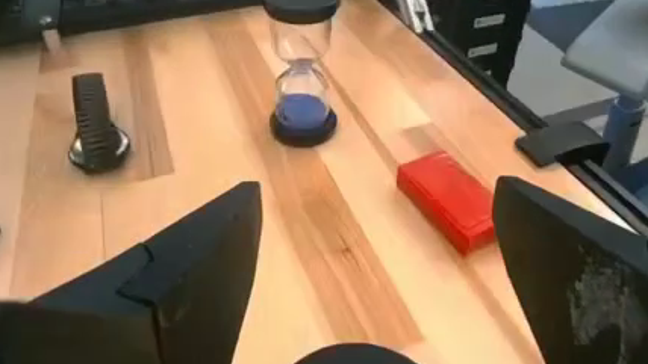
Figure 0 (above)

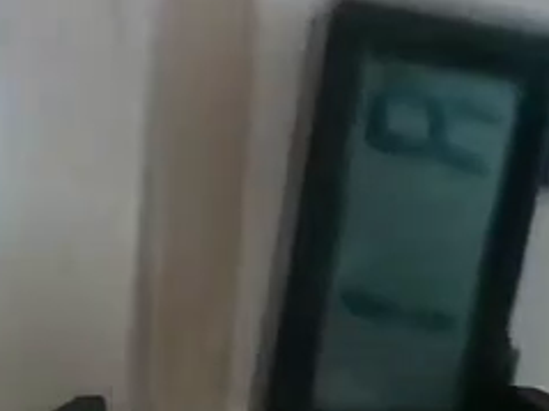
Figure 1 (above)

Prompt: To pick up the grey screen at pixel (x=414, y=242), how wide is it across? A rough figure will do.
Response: 19 mm

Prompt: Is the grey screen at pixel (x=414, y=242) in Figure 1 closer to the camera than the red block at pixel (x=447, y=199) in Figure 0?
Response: yes

